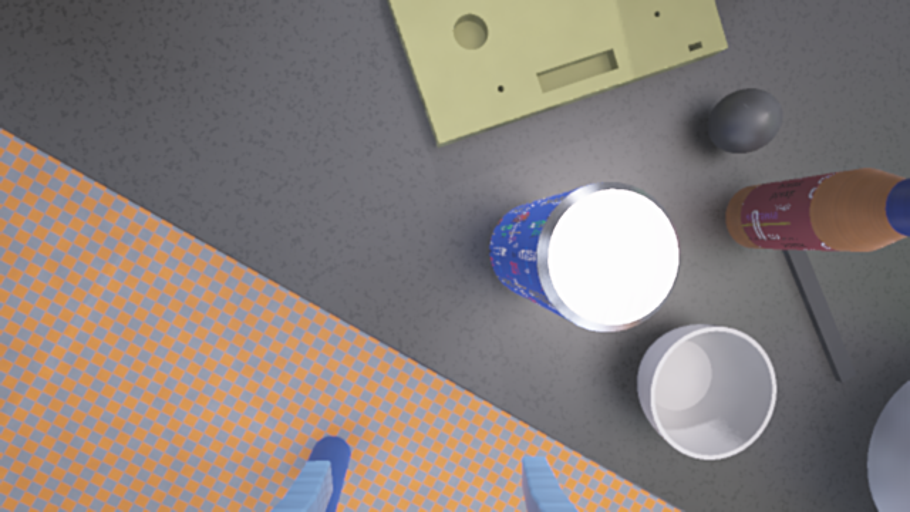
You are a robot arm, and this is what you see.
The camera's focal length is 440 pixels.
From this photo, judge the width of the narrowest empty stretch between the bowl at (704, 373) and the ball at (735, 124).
About 11.8 centimetres.
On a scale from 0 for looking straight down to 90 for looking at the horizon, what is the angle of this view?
About 6°.
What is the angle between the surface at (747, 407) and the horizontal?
About 78°.
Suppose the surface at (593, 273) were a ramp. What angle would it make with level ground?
About 0°.
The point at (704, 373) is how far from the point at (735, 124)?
About 17.6 centimetres.
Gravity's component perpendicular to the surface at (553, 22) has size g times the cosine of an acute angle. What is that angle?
About 0°.
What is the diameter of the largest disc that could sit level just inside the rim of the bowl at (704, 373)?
About 8.2 centimetres.
